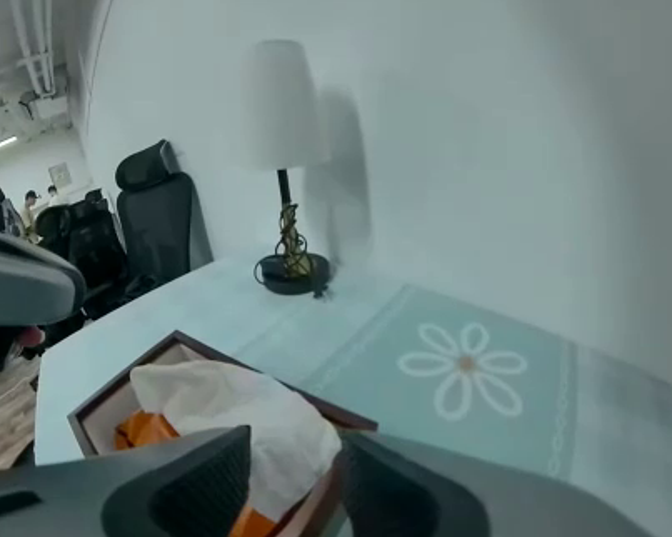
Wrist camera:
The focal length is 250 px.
Estimate the distance between the camera and point <250, 122>.
A: 0.171 m
B: 0.310 m
C: 0.563 m
D: 1.019 m
B
Say the depth of point <290, 287>.
A: 0.432 m
B: 0.285 m
A
What distance separates point <481, 347> from the camera?
A: 0.304 m
B: 0.150 m
A
